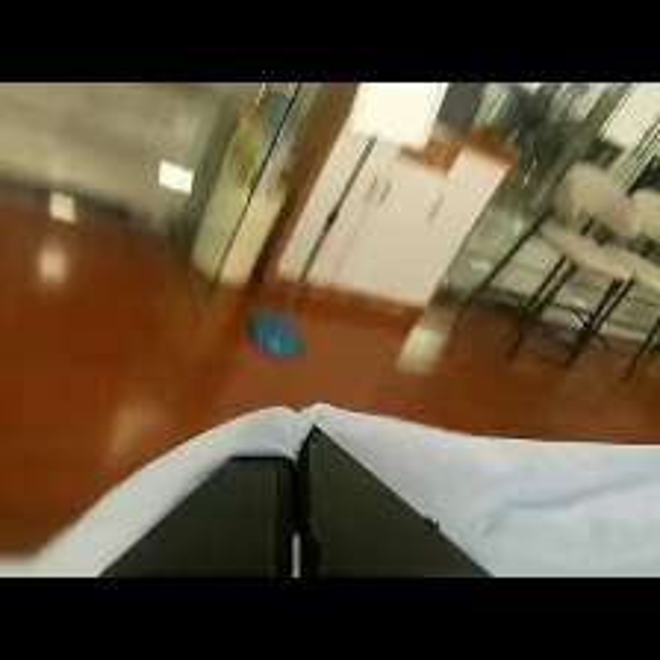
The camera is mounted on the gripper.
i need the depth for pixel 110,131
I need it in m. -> 2.417 m
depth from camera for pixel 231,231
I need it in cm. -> 248.6 cm
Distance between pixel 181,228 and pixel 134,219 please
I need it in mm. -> 179 mm
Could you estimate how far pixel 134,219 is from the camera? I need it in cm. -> 262.3 cm
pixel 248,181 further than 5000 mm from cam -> no
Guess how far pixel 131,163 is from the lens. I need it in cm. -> 250.6 cm
